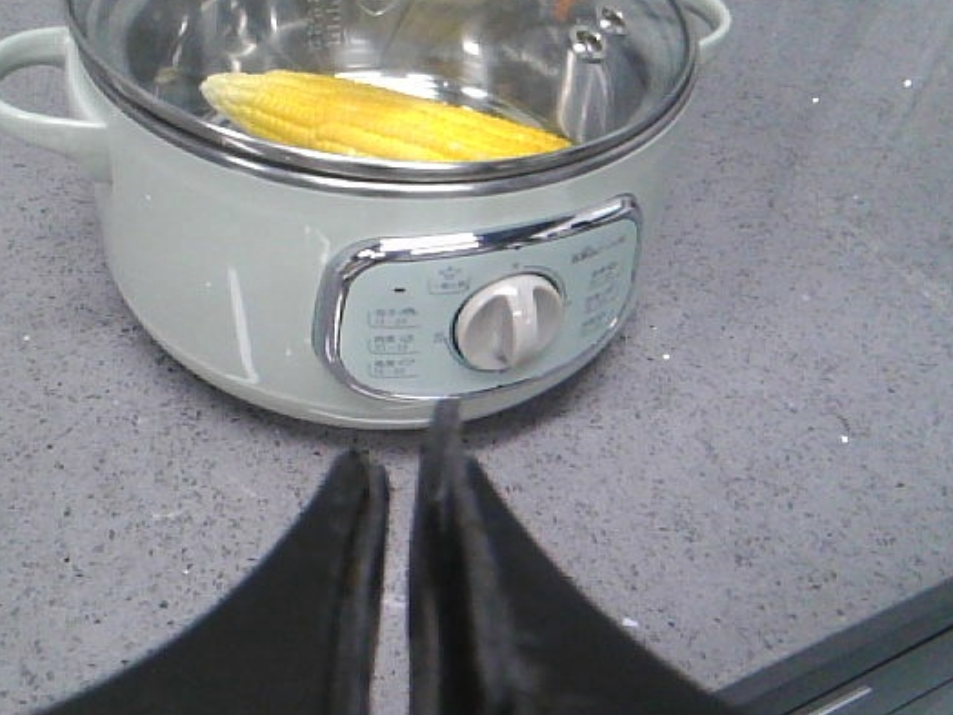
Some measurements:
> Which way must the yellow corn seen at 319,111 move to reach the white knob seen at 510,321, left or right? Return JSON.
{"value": "right"}
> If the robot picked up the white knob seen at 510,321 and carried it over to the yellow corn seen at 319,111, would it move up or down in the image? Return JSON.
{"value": "up"}
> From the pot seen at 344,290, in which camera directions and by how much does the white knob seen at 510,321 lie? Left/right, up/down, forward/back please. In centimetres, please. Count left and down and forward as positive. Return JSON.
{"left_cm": -5.3, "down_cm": 1.0, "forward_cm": 0.2}
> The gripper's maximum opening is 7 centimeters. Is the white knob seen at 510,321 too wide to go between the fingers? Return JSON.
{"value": false}
